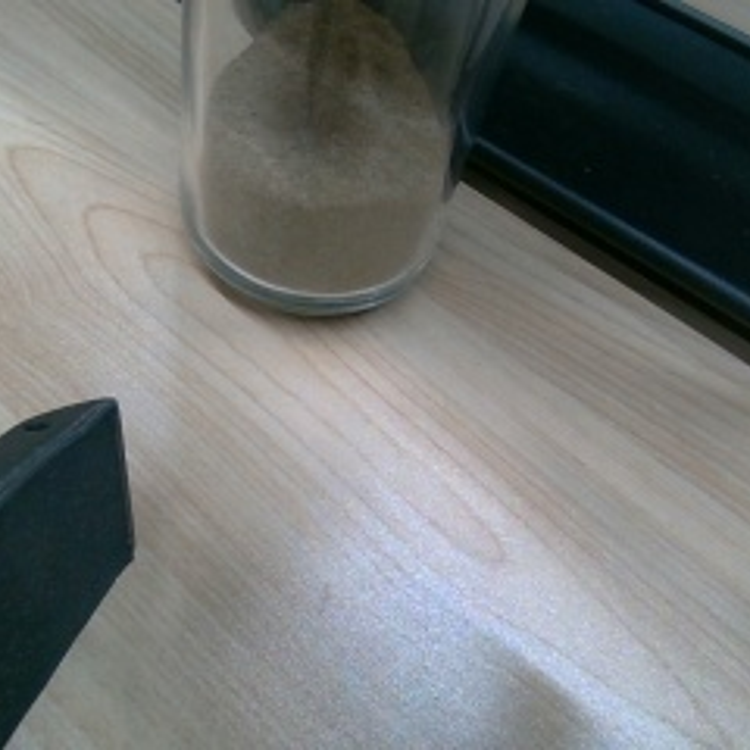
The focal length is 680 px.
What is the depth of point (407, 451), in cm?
13.8
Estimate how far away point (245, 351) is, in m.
0.145
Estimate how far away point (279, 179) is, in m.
0.127
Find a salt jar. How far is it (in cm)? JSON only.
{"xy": [335, 85], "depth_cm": 11.3}
